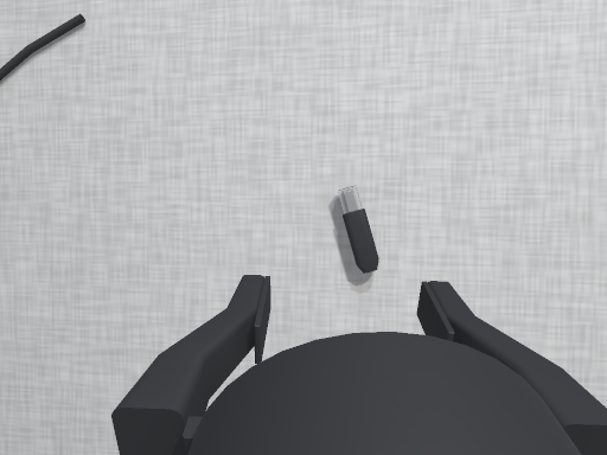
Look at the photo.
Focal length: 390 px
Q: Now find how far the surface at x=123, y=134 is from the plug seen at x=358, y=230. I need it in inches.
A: Approx. 7 in.
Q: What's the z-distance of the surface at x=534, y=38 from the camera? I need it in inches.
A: Approx. 9 in.
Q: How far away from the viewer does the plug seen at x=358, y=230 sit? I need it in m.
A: Approx. 0.23 m.
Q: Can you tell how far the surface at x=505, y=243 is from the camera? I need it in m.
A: Approx. 0.23 m.
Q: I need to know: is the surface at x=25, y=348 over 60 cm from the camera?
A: No.
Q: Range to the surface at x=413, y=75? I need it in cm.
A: Approx. 24 cm.
